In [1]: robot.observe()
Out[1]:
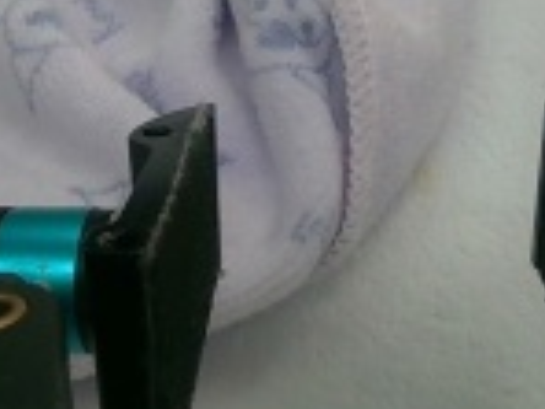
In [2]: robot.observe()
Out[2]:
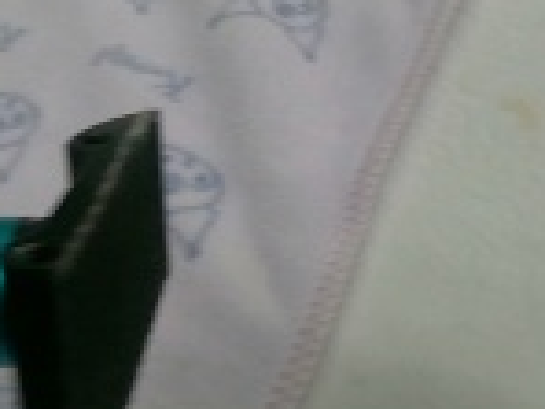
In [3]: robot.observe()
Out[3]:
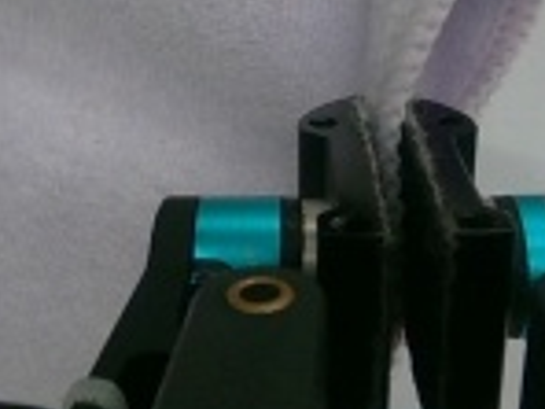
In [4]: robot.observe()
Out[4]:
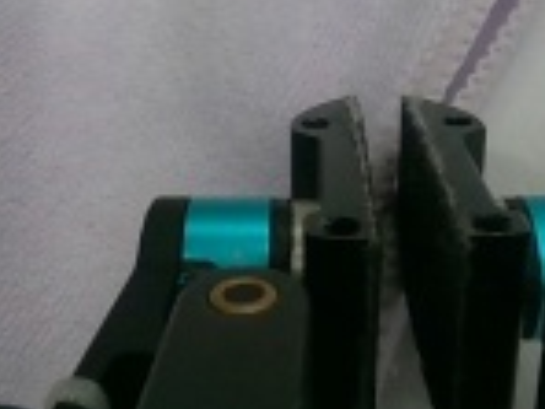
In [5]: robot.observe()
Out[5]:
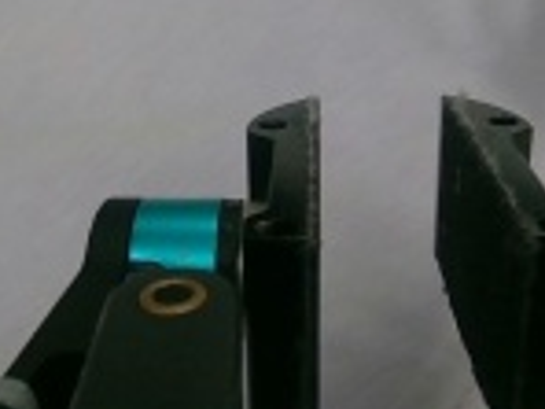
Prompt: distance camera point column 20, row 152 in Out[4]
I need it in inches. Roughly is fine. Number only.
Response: 4

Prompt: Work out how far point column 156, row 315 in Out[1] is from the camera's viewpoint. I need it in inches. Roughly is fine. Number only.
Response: 3

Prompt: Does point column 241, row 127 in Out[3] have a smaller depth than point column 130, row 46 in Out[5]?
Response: yes

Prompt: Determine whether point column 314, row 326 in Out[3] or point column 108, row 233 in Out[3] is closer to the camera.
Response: point column 314, row 326 in Out[3]

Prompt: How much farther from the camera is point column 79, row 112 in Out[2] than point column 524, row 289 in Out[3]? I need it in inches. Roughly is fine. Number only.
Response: 5

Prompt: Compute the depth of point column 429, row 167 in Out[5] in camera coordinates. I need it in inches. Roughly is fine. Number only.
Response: 6

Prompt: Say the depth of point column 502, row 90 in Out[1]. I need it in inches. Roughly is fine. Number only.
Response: 6

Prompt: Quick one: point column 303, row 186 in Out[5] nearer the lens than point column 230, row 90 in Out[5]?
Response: yes

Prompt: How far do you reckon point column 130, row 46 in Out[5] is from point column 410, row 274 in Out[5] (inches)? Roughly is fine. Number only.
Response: 4

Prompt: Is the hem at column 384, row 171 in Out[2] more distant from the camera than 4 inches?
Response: yes

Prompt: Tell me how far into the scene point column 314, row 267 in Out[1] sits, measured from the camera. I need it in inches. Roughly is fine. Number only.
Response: 5

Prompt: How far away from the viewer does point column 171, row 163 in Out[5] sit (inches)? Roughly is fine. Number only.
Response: 7

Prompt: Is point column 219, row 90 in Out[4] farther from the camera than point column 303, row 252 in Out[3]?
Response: yes

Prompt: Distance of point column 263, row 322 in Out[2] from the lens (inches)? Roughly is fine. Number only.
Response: 6

